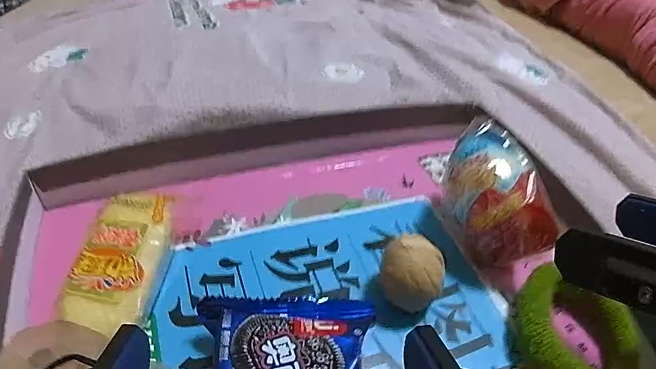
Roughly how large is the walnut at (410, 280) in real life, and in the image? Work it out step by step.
Physical span ≈ 3.4 cm
Edges: (405, 311), (419, 234)
Span in pixels = √((419 − 405)² + (311 − 234)²) = 78 px
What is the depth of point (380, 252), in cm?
20.3
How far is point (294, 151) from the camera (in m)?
0.248
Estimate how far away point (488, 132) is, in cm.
19.3
